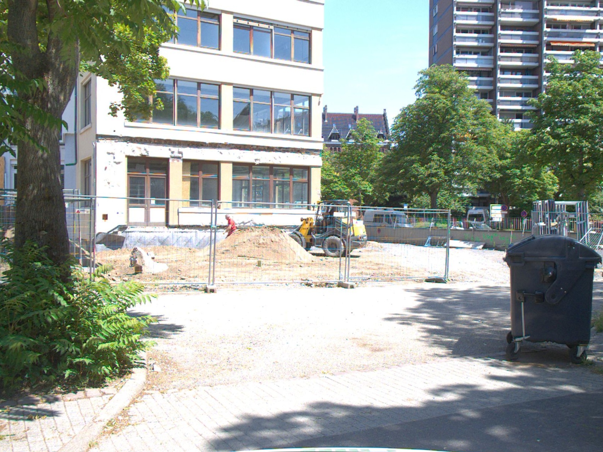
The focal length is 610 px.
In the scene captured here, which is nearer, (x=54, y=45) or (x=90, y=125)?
(x=54, y=45)

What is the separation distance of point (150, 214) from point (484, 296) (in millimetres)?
22711

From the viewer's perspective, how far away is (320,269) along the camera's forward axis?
20.0 m

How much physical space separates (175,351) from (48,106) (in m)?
2.99

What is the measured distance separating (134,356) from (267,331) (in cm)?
333

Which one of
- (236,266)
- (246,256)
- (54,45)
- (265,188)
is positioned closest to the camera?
(54,45)

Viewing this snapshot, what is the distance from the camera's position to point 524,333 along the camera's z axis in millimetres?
7188

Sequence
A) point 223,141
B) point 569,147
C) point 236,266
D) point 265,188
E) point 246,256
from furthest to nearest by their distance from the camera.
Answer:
point 265,188 > point 569,147 > point 223,141 > point 246,256 > point 236,266

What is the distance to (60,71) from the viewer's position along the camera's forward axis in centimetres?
630

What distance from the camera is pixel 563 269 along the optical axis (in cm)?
692

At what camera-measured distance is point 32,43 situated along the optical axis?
6.25 meters

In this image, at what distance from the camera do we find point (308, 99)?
37064 millimetres

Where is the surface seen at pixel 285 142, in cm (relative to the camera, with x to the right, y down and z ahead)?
(-96, -471, 3619)

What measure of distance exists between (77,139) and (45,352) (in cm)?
3330

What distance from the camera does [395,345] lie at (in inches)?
315

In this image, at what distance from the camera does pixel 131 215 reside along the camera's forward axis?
32246 mm

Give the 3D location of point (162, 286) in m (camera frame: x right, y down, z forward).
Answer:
(-3.41, 1.40, 14.98)

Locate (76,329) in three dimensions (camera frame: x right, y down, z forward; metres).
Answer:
(-2.12, 0.93, 5.80)

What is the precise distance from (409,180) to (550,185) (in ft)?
66.6

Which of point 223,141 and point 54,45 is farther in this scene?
point 223,141

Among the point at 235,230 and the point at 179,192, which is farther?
the point at 179,192

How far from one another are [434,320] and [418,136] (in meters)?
37.6

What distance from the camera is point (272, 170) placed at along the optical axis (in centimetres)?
3612
